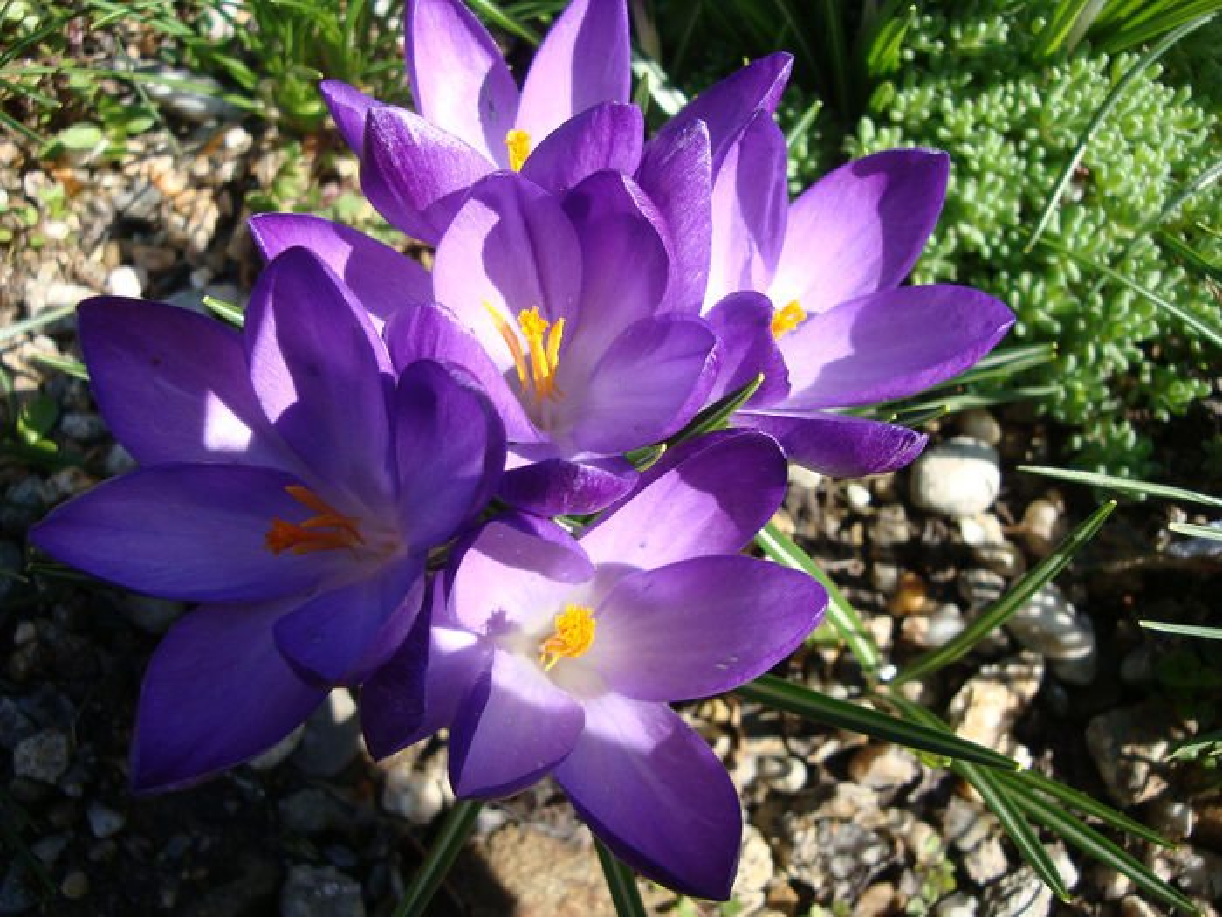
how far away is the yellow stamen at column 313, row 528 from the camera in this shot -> 7.8 inches, roughly.
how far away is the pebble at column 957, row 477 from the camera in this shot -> 12.5 inches, roughly.
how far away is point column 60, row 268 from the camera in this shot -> 12.3 inches, roughly.
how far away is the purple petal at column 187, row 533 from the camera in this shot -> 7.9 inches, roughly.
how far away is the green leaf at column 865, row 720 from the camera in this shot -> 8.9 inches, roughly.
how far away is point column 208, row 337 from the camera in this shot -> 8.1 inches, roughly.
